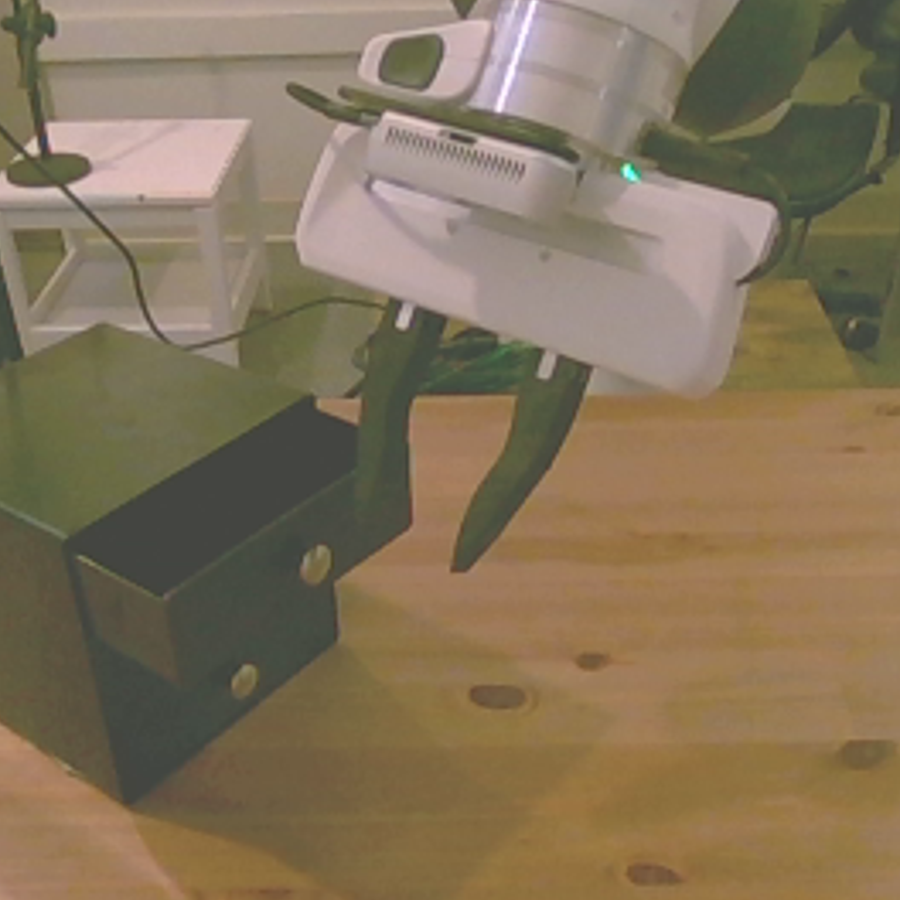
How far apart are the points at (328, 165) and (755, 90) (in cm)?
20.2
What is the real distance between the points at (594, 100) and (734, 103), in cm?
14.1
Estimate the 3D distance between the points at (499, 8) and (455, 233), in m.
0.090
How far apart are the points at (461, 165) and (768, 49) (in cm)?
16.4
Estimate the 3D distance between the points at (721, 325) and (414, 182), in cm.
15.0
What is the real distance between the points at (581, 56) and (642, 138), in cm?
4.1
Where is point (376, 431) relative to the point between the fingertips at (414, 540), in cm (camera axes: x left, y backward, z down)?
1.6, 0.1, -4.7
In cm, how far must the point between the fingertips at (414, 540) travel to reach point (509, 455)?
6.2
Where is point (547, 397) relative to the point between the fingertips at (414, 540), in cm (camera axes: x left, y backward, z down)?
-5.4, 3.8, -5.9
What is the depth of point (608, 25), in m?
0.506
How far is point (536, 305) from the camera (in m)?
0.534
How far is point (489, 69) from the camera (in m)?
0.524
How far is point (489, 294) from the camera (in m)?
0.544
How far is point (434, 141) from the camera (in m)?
0.552
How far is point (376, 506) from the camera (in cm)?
58.9
